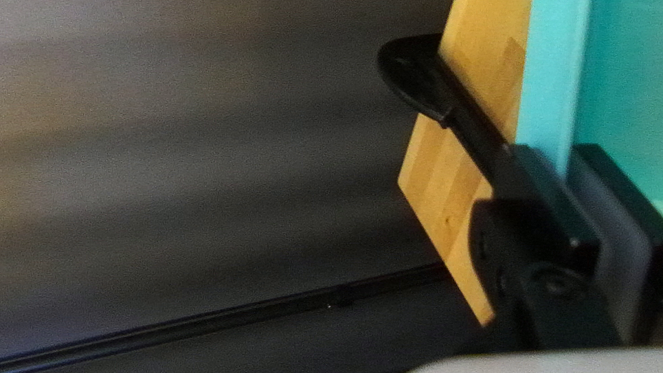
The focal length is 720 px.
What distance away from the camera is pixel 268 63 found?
0.70 metres

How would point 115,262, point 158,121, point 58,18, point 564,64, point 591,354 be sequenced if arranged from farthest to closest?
point 115,262 > point 158,121 > point 58,18 > point 564,64 > point 591,354

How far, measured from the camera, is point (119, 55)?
639 mm

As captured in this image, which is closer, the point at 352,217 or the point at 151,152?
the point at 151,152

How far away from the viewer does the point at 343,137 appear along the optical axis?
809 mm

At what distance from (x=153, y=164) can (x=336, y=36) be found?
9.07 inches

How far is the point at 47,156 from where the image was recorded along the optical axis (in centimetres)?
68.6

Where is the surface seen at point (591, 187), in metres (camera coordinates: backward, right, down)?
(-0.139, 0.048, 0.000)

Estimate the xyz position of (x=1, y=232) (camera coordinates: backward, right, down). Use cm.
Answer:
(-73.0, -34.5, 4.9)

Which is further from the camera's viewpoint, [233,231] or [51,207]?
[233,231]

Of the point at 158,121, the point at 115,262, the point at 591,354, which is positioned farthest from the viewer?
the point at 115,262

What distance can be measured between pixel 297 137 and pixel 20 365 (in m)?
0.43

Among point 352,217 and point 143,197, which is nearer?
point 143,197

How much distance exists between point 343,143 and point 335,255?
0.19m

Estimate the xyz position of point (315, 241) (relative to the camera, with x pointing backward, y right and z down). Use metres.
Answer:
(-0.915, -0.022, 0.068)

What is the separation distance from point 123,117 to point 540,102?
1.948 feet

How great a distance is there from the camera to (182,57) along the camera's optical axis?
2.180 ft

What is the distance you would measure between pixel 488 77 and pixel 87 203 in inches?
17.08

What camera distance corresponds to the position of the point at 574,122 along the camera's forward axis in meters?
0.14

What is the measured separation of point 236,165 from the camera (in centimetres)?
78.2

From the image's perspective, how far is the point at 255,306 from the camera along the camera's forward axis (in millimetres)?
942

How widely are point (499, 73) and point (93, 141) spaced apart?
392 mm

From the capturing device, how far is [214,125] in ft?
2.41
